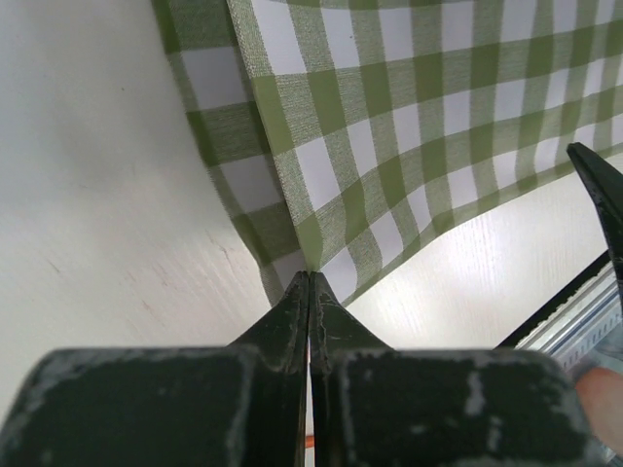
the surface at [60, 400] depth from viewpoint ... 1.2 inches
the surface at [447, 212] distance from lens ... 10.5 inches
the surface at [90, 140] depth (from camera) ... 6.3 inches
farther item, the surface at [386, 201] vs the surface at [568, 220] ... the surface at [568, 220]
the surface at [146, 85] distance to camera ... 6.3 inches
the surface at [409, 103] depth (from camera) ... 8.8 inches
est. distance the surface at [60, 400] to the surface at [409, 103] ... 8.9 inches
